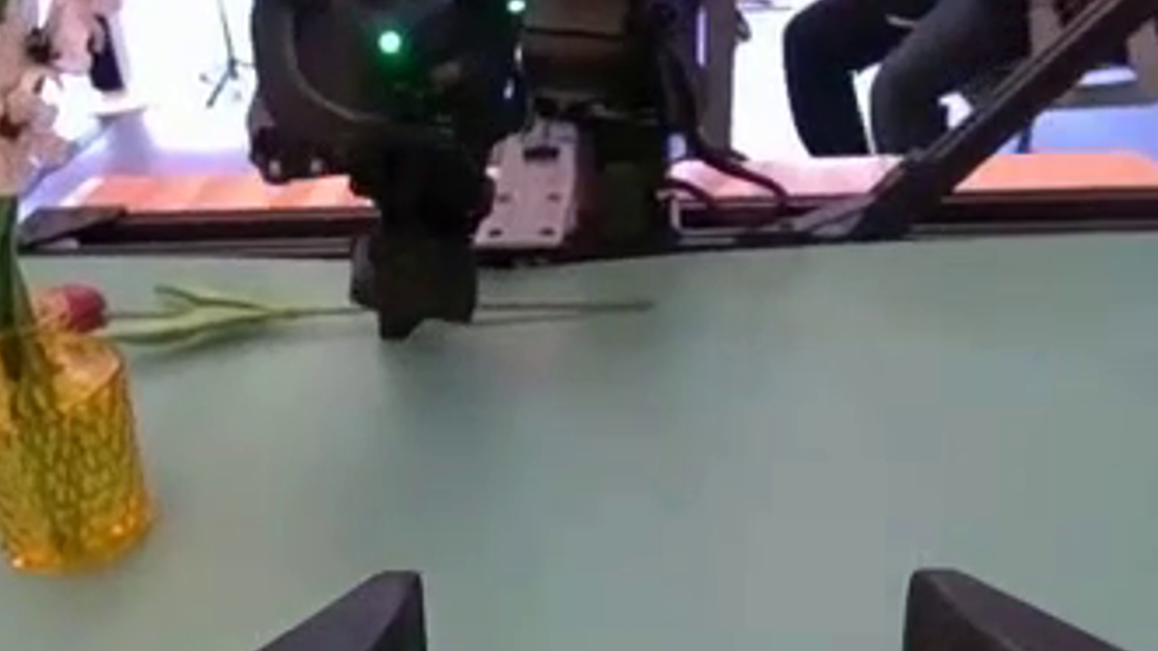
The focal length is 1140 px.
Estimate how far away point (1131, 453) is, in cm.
47.3
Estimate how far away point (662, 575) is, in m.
0.427
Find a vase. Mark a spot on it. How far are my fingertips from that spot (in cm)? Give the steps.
Where the fingertips would meet: at (665, 629), depth ≈ 11.0 cm
Vase: at (33, 418), depth ≈ 41.9 cm
Forward = object depth − fingertip depth = 41.9 − 11.0 = 30.9 cm
Right of the fingertips ≈ -20.6 cm
Down from the fingertips ≈ -2.4 cm
Total distance = √(forward² + right² + down²) = √(30.9² + (-20.6)² + (-2.4)²) = 37.2 cm
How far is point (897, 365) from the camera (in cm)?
54.3
